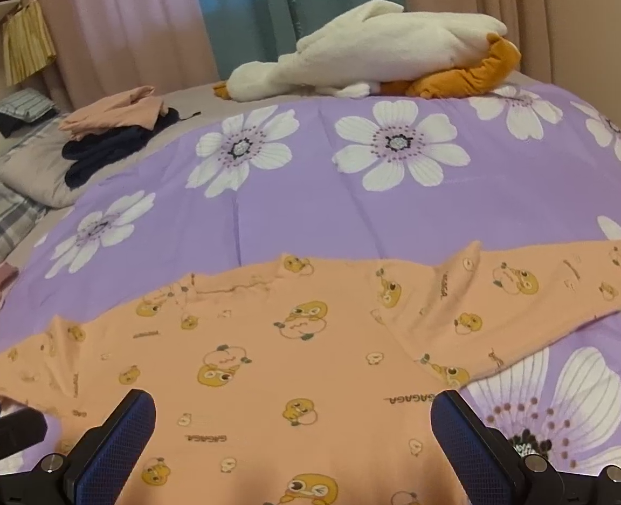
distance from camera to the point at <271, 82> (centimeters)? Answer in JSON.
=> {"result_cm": 81.2}
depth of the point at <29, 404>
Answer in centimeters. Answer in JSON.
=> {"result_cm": 22.6}
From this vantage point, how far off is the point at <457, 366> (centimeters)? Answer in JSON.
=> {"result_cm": 21.9}
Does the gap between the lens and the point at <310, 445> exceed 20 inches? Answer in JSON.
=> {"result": false}
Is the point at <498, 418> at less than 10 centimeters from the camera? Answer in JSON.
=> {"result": false}
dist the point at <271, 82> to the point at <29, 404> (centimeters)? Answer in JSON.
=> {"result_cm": 86.5}
